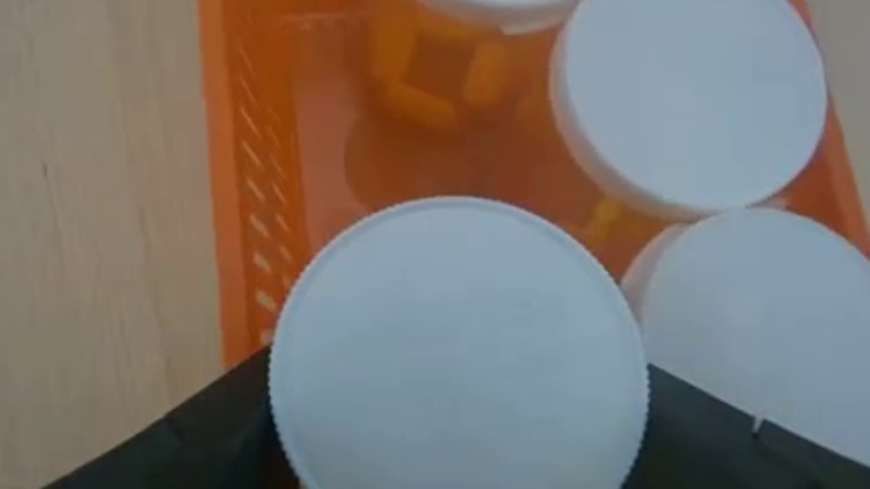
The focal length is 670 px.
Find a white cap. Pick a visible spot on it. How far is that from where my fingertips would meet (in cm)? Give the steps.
Where the fingertips would meet: pixel (432, 384), depth ~ 10.9 cm
White cap: pixel (457, 375), depth ~ 8.4 cm
Ahead = object depth - fingertip depth = 8.4 - 10.9 = -2.5 cm
Right of the fingertips ~ 0.1 cm
Down from the fingertips ~ -0.5 cm
Straight-line distance = sqrt(ahead**2 + right**2 + down**2) = sqrt((-2.5)**2 + 0.1**2 + (-0.5)**2) = 2.6 cm
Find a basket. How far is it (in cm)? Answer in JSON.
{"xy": [316, 160], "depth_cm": 16.8}
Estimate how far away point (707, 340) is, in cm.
10.1
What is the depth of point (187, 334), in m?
0.159
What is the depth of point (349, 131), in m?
0.170
